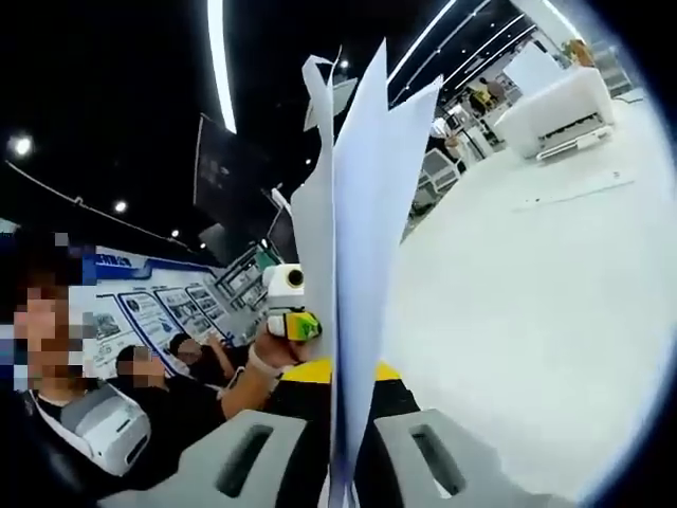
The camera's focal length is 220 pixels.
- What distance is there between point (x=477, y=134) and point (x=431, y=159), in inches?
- 64.6 inches
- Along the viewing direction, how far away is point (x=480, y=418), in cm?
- 12.8 centimetres
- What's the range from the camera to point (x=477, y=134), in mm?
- 3088 millimetres
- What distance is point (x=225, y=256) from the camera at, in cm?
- 153.6 centimetres
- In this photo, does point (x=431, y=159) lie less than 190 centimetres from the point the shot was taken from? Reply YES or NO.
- NO
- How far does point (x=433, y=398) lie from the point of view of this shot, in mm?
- 191 millimetres
